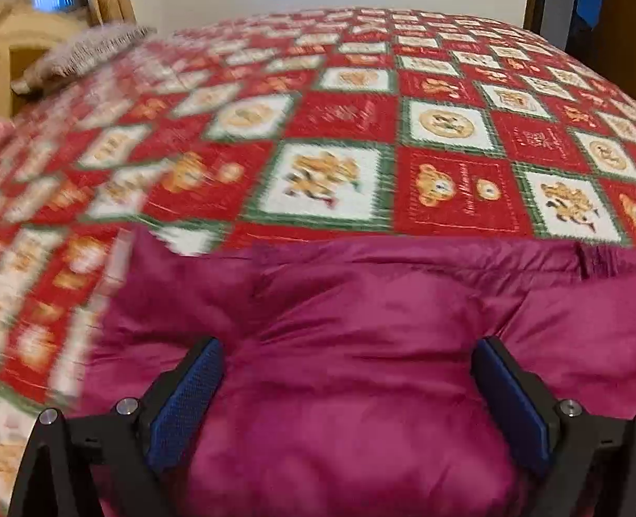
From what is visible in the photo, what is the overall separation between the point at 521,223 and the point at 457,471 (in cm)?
14.8

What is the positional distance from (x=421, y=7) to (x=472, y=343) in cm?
205.7

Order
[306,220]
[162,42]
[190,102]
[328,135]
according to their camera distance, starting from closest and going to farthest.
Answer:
[306,220] → [328,135] → [190,102] → [162,42]

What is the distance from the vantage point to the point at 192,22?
1.452 m

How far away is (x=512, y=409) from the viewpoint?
2.86 inches

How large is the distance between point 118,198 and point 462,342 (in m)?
0.260

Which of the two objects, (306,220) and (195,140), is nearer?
(306,220)

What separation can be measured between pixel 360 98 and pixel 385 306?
239 mm

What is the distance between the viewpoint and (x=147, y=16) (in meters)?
1.271

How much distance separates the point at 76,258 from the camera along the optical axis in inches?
7.37

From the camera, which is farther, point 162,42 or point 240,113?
point 162,42

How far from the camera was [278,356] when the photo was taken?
110 mm

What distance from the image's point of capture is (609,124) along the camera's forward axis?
0.243 metres

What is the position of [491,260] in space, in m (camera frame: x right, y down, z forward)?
(0.079, 0.001, 0.132)

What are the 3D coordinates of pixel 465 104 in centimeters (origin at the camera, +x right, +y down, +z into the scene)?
(14.2, -15.0, 26.5)

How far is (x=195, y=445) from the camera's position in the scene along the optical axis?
0.085m

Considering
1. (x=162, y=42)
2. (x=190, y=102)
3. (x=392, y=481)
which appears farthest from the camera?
(x=162, y=42)

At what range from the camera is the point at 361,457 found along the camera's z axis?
3.07 inches

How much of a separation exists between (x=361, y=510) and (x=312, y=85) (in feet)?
1.174

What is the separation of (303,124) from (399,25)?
530mm

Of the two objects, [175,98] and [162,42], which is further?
[162,42]

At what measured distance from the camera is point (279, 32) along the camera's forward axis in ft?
1.873

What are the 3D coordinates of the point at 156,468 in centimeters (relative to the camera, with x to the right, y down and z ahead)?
(-4.0, 5.0, 5.8)
